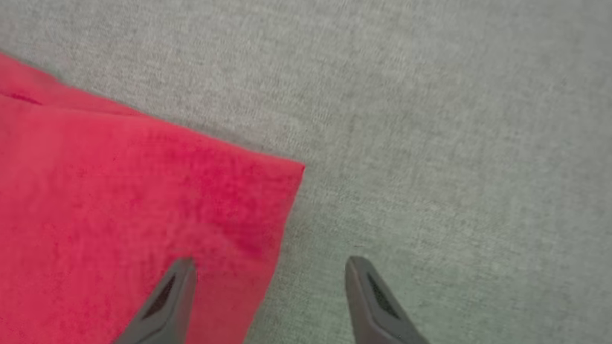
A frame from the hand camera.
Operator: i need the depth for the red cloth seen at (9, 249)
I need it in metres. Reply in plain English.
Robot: The camera is 0.112 meters from the red cloth seen at (9, 249).
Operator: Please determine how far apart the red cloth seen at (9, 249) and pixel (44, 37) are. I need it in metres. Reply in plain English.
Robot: approx 0.103 meters
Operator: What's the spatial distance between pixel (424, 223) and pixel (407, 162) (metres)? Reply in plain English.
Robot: About 0.026 meters, straight-line.
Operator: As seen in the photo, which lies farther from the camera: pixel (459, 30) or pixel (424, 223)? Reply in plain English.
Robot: It would be pixel (459, 30).
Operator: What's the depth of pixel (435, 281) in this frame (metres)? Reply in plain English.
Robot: I'd say 0.146 meters.
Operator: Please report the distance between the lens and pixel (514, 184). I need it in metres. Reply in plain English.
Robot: Roughly 0.161 meters from the viewpoint.
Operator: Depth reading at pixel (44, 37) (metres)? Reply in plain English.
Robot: Depth: 0.160 meters.
